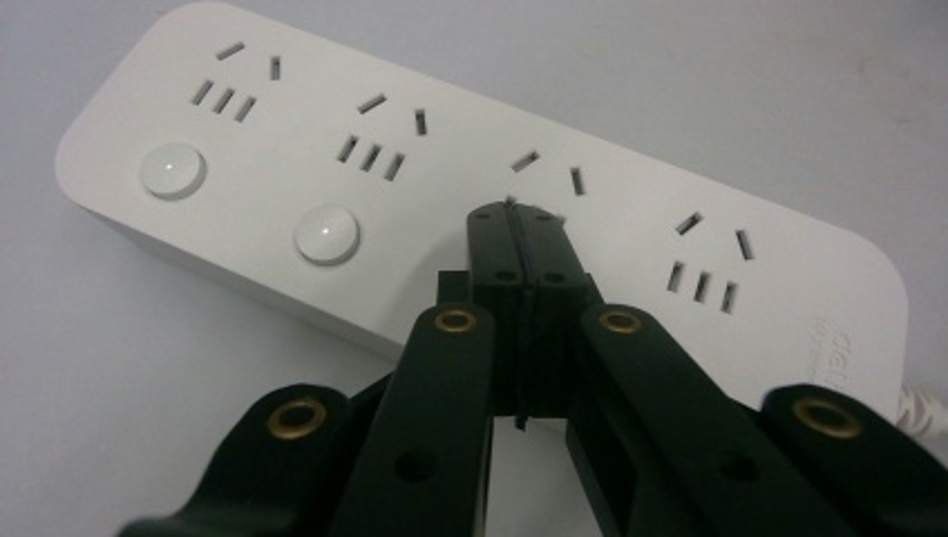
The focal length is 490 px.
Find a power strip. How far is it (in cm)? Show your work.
Position in the image: (298, 164)
Edge pixels: (92, 102), (898, 393)
Apparent size = sqrt((898 - 92)^2 + (393 - 102)^2) = 857 px
Physical size ≈ 20.3 cm
Depth = focal length * physical size / apparent size = 490 * 20.3 / 857 = 11.6 cm
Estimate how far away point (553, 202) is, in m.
0.118
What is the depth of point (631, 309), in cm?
8.1
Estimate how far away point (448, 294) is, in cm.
9.3
